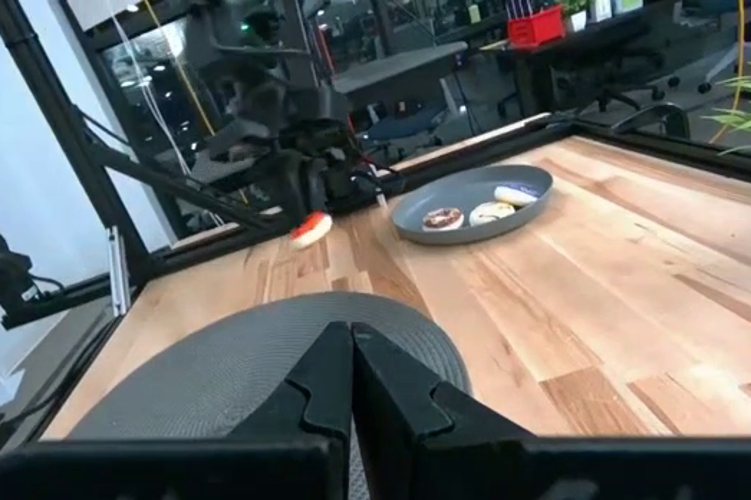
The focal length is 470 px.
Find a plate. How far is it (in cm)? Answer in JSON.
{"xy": [465, 187], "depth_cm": 64.1}
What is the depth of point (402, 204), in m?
0.639
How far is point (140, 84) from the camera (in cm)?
366.2
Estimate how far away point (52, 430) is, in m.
0.456
